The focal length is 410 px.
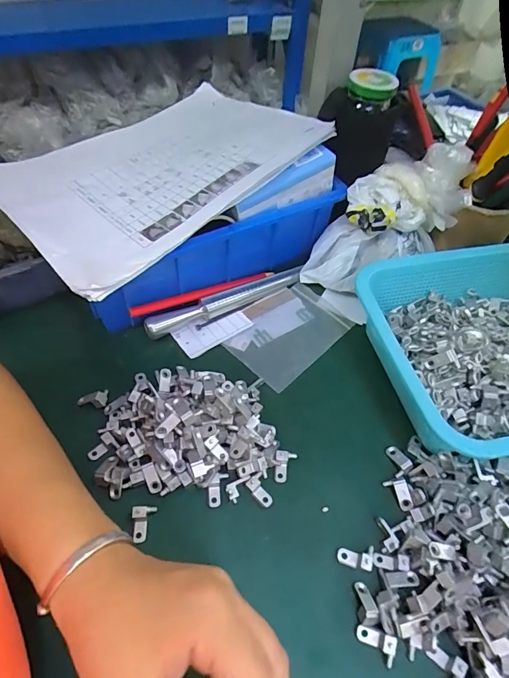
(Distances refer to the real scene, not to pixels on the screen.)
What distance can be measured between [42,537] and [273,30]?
158.5cm

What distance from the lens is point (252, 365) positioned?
0.392 m

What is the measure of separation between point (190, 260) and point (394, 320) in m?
0.201

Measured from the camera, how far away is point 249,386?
0.369 metres

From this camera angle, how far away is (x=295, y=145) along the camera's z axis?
39.9 cm

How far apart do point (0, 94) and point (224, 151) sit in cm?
246.6

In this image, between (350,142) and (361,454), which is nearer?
(361,454)

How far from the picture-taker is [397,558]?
0.291 meters

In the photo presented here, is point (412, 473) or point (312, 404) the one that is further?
point (312, 404)

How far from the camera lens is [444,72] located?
188.2 cm

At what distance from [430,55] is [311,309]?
69.63 inches

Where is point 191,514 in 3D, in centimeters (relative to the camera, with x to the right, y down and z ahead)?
(-4.8, 13.2, 30.8)

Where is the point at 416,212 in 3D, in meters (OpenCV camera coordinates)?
(0.160, -0.126, 0.409)

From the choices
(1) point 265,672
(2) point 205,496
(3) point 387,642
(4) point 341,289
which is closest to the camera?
(1) point 265,672

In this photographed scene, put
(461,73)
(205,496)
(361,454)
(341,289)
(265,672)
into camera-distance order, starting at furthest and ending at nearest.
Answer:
(461,73), (341,289), (361,454), (205,496), (265,672)

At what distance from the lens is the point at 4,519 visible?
0.215 m

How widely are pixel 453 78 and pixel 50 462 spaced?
235.7 centimetres

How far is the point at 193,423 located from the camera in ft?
1.039

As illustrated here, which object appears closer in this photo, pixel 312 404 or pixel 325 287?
pixel 312 404

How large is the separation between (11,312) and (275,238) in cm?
28.8

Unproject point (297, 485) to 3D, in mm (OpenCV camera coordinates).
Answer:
(34, 117, 326)

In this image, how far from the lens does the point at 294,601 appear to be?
0.924ft

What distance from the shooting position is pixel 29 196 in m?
0.398
